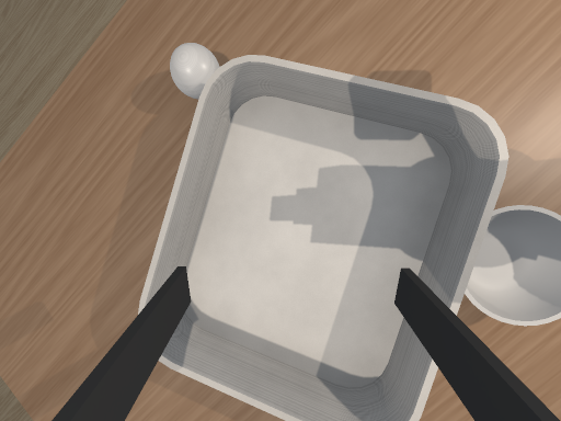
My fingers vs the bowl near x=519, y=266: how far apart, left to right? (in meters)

0.172 meters to the right

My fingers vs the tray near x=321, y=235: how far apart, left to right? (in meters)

0.029 meters to the right

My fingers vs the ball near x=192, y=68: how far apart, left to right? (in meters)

0.072 meters to the left

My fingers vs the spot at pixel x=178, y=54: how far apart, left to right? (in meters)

0.083 meters to the left

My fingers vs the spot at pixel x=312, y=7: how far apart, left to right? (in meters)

0.022 meters to the right

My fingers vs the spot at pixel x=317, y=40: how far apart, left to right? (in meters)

0.025 meters to the right

